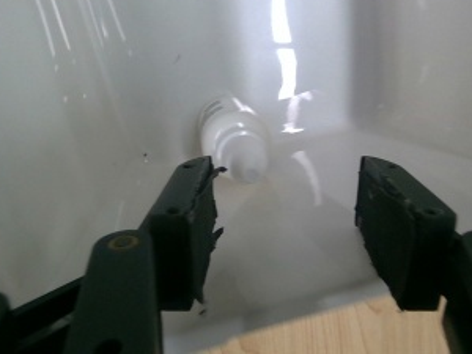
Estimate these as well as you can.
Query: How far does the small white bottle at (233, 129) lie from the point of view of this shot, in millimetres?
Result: Roughly 168 millimetres
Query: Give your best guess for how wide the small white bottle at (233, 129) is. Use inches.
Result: Roughly 1.4 inches
